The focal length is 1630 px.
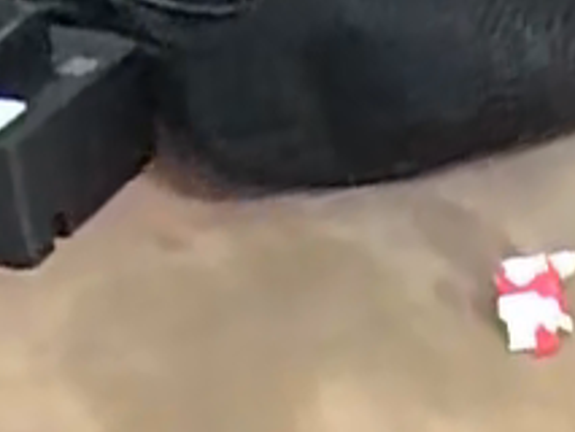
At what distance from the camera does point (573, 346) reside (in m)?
0.448

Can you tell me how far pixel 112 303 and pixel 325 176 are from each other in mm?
95

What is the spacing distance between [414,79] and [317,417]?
0.540 feet

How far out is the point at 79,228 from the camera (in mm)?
522

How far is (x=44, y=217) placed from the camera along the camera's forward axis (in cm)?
51.6

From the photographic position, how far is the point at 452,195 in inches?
20.57

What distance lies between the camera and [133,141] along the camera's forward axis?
1.731 ft

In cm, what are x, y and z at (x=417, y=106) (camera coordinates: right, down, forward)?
(4.4, -3.7, 55.3)

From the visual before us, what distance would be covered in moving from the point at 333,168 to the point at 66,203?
90mm

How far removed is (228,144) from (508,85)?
101 mm

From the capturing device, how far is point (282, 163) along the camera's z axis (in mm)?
546

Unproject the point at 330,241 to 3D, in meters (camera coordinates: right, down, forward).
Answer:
(0.013, 0.008, 0.507)

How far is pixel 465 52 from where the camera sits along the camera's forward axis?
0.559 m

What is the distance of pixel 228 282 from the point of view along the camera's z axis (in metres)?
0.497

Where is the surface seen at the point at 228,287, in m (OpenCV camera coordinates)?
(-0.018, 0.022, 0.495)

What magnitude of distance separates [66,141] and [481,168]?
0.136 metres

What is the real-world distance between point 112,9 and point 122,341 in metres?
0.122

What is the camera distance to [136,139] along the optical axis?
1.731ft
